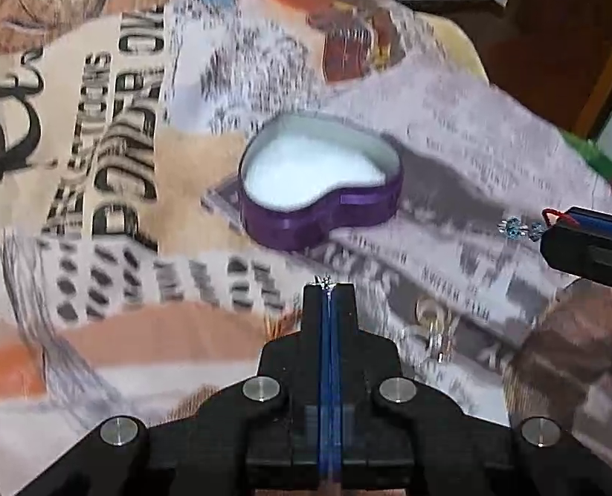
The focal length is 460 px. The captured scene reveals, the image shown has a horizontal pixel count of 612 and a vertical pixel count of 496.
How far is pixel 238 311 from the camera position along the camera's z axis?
22.5cm

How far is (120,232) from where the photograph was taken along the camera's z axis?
0.230 metres

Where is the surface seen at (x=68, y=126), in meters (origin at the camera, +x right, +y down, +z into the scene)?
(-0.174, -0.083, 0.293)

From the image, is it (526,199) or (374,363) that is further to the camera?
(526,199)

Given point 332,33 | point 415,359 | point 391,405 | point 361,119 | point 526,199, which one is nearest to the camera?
point 391,405

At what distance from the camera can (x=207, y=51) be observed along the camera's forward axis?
0.351 m

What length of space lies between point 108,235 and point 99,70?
185mm

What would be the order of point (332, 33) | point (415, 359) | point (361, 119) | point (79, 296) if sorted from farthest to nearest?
1. point (332, 33)
2. point (361, 119)
3. point (415, 359)
4. point (79, 296)

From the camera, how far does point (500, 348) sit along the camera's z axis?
0.728 feet

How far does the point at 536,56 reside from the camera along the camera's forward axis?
179.7cm

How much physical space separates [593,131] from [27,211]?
142.2 centimetres

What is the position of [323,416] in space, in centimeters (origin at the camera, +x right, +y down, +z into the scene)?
(0.3, 3.1, 8.0)

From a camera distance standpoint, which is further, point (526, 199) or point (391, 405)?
point (526, 199)

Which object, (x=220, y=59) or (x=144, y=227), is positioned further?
(x=220, y=59)

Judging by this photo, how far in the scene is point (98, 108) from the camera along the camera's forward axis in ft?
1.032

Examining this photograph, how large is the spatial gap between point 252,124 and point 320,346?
10.78 inches

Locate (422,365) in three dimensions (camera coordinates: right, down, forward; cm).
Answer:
(5.6, 6.0, 21.7)

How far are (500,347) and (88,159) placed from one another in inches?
10.95

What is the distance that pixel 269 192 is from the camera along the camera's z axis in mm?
269

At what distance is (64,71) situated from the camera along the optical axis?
318 mm

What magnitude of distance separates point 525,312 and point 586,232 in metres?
0.106

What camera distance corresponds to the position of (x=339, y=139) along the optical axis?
11.78 inches

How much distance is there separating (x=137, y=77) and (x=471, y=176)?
27.6 centimetres
